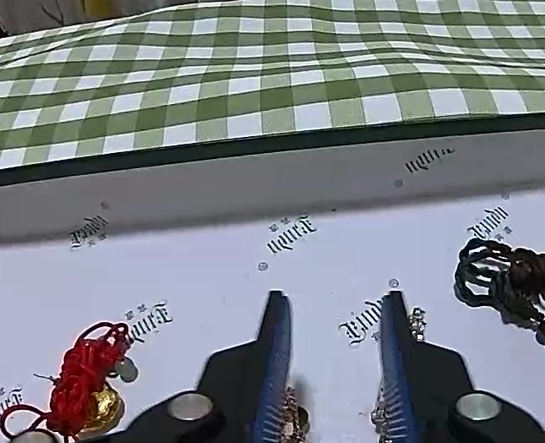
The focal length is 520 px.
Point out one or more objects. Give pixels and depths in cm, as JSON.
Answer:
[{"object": "gold bell", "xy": [105, 411], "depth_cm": 14.3}]

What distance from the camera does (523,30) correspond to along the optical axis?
0.297 m

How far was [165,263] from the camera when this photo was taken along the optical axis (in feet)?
0.594

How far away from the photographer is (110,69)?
271 millimetres

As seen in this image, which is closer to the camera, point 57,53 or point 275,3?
point 57,53

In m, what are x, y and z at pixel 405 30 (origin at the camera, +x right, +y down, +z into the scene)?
(0.079, -0.116, 0.295)

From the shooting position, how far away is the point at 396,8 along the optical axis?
0.310m

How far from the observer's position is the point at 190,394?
85 millimetres

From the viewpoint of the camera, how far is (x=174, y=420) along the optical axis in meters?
0.079

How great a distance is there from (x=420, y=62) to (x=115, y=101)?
0.486ft

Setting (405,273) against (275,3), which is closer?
(405,273)

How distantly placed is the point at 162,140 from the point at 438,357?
0.524 ft

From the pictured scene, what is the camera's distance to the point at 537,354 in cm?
14.5

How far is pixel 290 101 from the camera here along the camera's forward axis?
21.9cm

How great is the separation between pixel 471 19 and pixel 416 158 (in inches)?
7.36

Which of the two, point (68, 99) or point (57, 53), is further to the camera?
point (57, 53)

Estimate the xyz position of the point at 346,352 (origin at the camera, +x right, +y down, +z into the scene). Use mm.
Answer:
(22, 40, 155)

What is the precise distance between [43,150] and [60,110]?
0.029 metres
